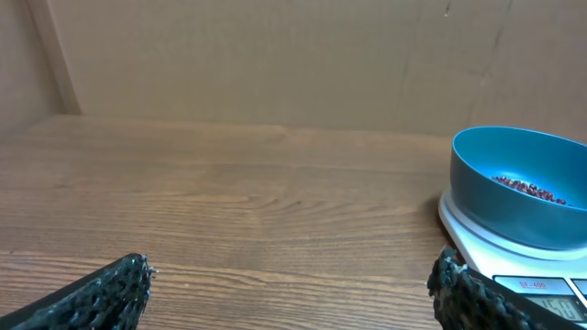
Query: can u tell if the scale at x=514, y=252 is left or right of gripper
Answer in a sentence.
Result: Horizontally, the scale at x=514, y=252 is offset from the gripper to the right.
